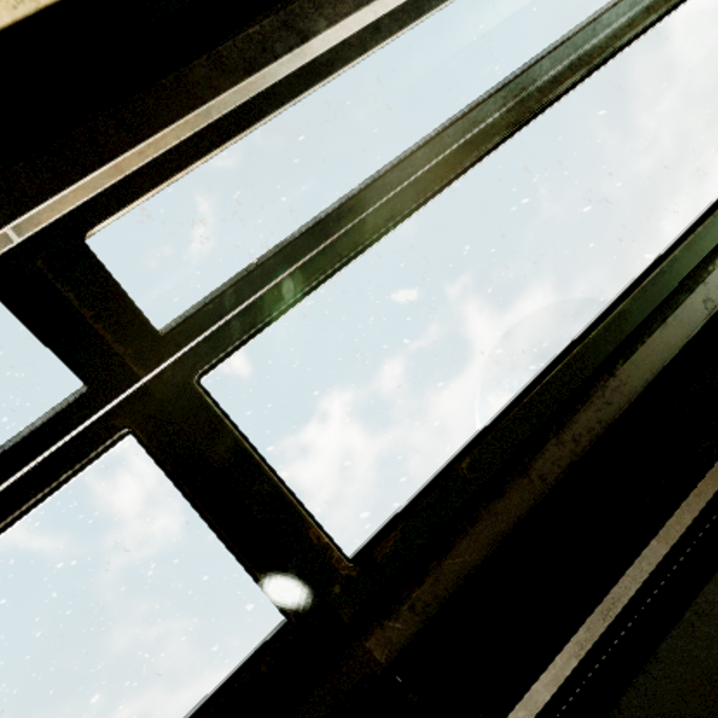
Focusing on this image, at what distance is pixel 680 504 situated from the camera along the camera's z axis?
1.54 meters

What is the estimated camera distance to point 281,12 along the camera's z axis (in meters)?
1.18

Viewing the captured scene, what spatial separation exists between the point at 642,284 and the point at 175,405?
1.38m

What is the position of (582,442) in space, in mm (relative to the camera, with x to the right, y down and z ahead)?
(614, 227, 1523)

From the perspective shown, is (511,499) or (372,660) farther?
(511,499)

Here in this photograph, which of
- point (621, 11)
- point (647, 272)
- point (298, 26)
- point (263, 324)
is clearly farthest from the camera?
point (621, 11)

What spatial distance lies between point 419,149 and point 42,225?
975mm

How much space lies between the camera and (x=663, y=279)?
167cm

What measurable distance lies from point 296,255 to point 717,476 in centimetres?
134

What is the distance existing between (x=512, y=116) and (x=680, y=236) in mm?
645

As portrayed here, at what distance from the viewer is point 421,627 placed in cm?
136

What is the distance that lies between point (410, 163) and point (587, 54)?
782mm

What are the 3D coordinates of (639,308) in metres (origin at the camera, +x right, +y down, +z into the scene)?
(0.83, -0.15, 1.64)

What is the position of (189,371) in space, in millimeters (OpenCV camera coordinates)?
(-417, 28, 1368)

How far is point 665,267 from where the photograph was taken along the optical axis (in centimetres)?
168

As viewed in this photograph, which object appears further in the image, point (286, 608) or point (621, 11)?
point (621, 11)

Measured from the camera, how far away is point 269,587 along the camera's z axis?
1314 mm

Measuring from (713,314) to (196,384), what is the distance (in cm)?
153

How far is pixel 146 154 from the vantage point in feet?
3.73

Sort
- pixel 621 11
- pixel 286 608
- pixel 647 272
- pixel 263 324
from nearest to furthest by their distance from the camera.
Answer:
1. pixel 286 608
2. pixel 263 324
3. pixel 647 272
4. pixel 621 11

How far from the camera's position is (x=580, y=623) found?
1.43 meters

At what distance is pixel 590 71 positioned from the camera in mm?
1769

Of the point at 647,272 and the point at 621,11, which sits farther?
the point at 621,11
